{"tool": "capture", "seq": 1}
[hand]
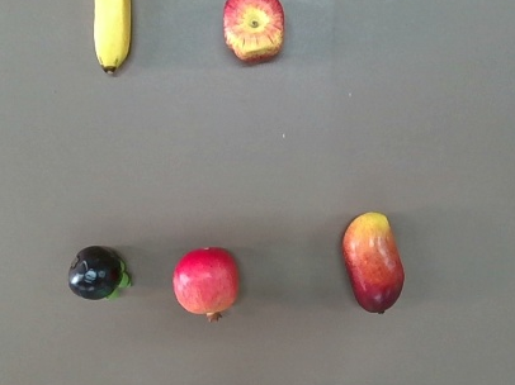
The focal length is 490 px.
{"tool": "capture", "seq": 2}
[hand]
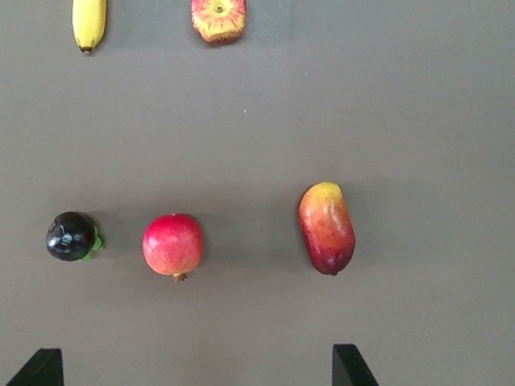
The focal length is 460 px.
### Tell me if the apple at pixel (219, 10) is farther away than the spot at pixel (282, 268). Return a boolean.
False

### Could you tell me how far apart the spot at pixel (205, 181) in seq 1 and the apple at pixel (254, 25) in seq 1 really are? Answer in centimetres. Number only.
18.8

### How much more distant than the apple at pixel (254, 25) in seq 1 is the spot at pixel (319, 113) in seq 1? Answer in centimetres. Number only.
7.6

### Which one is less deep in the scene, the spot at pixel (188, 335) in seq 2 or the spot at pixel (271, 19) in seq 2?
spot at pixel (271, 19) in seq 2

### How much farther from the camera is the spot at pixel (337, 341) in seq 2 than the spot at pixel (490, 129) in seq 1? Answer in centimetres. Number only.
9.2

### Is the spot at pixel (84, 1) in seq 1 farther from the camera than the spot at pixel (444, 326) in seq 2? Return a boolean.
False

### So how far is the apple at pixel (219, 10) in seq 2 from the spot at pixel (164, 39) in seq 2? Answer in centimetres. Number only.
9.6

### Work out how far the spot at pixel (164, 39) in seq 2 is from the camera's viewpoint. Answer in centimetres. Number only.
55.6

